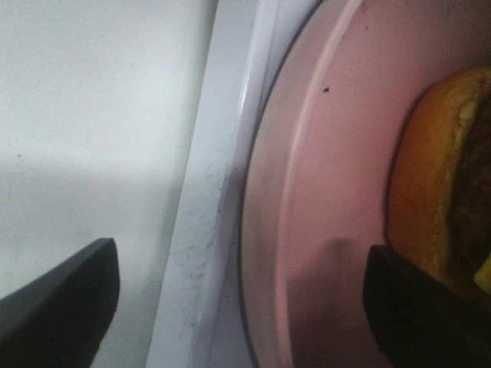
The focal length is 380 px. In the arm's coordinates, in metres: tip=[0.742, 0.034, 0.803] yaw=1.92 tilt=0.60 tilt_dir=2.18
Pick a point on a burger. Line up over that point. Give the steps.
Burger: at (439, 206)
Spot straight below the gripper: (242, 267)
Error right in the picture ≈ 0.066 m
Error up in the picture ≈ 0.015 m
Picture right, in the arm's axes = (cos(yaw), sin(yaw)) = (cos(1.92), sin(1.92)) = (-0.342, 0.940)
Picture up, in the arm's axes = (-sin(yaw), cos(yaw)) = (-0.940, -0.342)
Move = error right × picture right + error up × picture up = 0.066 × (-0.342, 0.940) + 0.015 × (-0.940, -0.342) = (-0.037, 0.057) m
Target = tip + move = (0.742, 0.034) + (-0.037, 0.057) = (0.705, 0.091) m
Distance to move = √((-0.037)² + 0.057²) = 0.068 m
Lined up already (within 0.02 m)? 0.068 ≥ 0.02, so no
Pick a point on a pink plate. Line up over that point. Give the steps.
Pink plate: at (364, 59)
Spot straight below the gripper: (242, 267)
Error right in the picture ≈ 0.051 m
Error up in the picture ≈ 0.065 m
Picture right, in the arm's axes = (cos(yaw), sin(yaw)) = (cos(1.92), sin(1.92)) = (-0.342, 0.940)
Picture up, in the arm's axes = (-sin(yaw), cos(yaw)) = (-0.940, -0.342)
Move = error right × picture right + error up × picture up = 0.051 × (-0.342, 0.940) + 0.065 × (-0.940, -0.342) = (-0.079, 0.026) m
Target = tip + move = (0.742, 0.034) + (-0.079, 0.026) = (0.663, 0.060) m
Distance to move = √((-0.079)² + 0.026²) = 0.083 m
Lined up already (within 0.02 m)? 0.083 ≥ 0.02, so no
